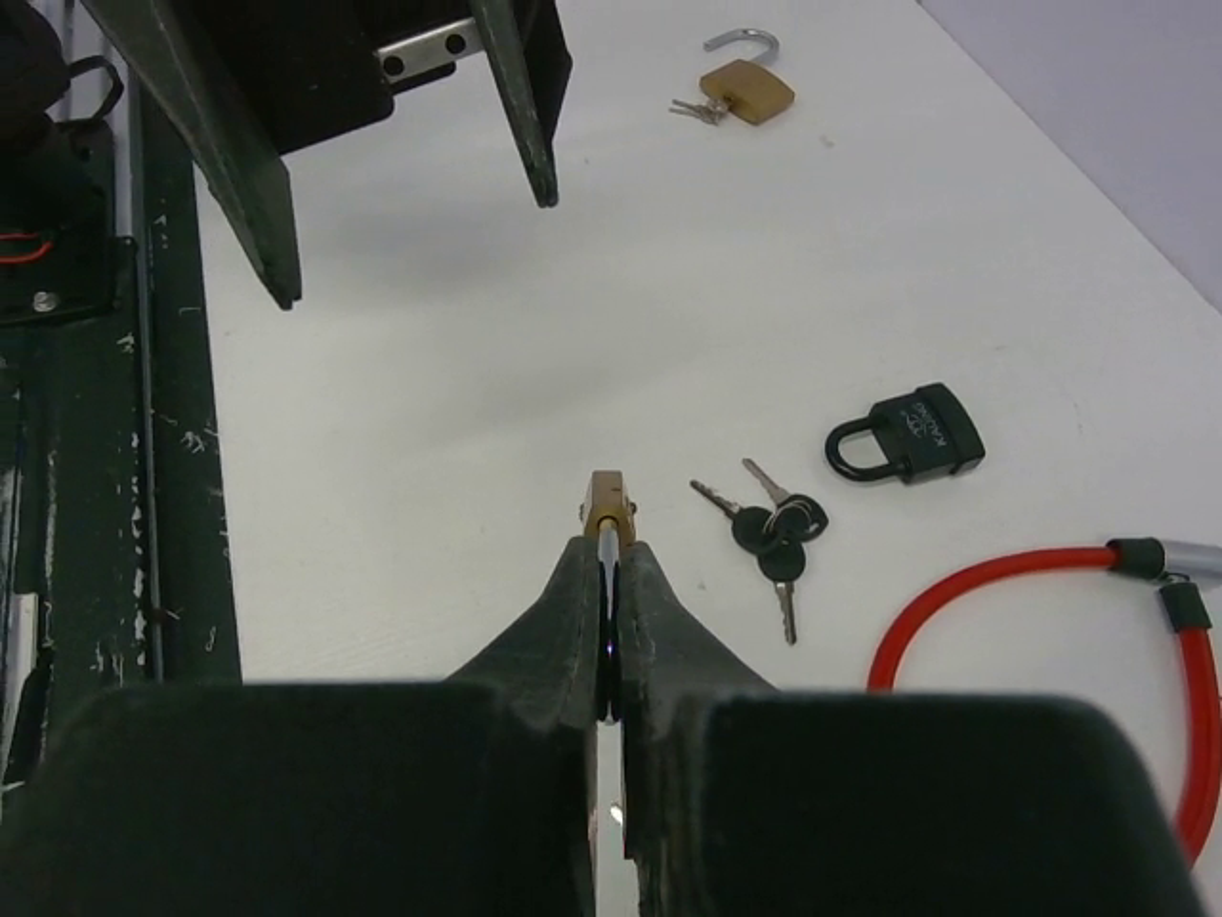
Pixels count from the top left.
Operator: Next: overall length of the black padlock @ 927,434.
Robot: The length of the black padlock @ 927,434 is about 87 mm.
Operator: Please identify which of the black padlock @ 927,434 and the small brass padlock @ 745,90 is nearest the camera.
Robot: In this photo, of the black padlock @ 927,434 and the small brass padlock @ 745,90, the one closer to the camera is the black padlock.
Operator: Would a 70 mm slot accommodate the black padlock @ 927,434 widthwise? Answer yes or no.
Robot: Yes.
